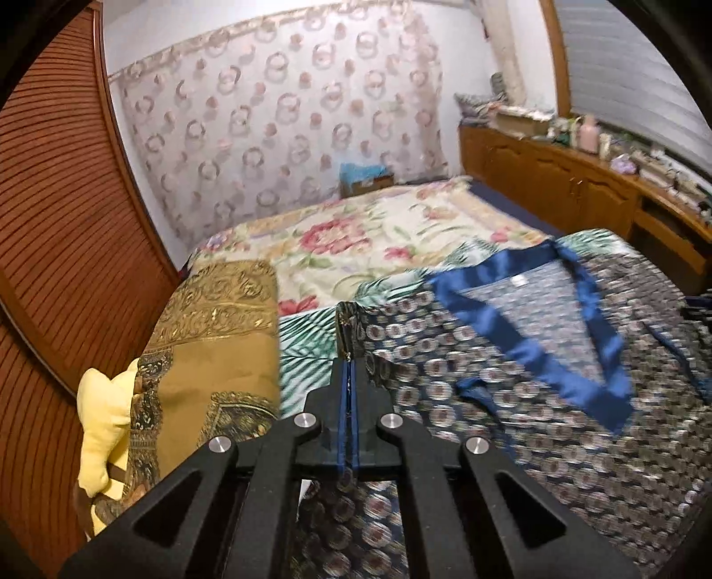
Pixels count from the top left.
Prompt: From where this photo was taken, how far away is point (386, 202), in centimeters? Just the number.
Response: 116.5

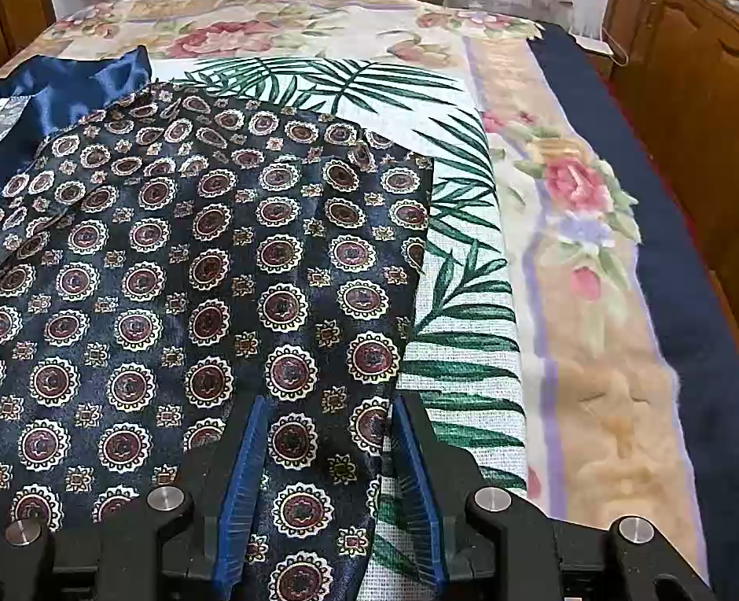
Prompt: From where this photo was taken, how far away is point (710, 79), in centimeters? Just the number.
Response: 106.3

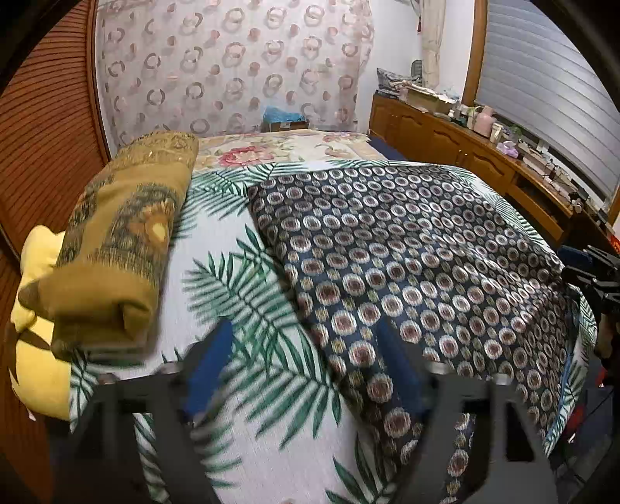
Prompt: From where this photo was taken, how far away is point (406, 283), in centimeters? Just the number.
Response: 16.6

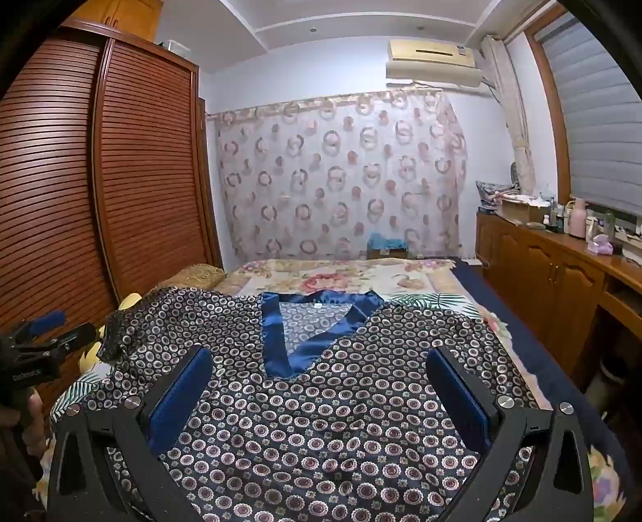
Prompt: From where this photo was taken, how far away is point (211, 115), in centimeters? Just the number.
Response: 205.7

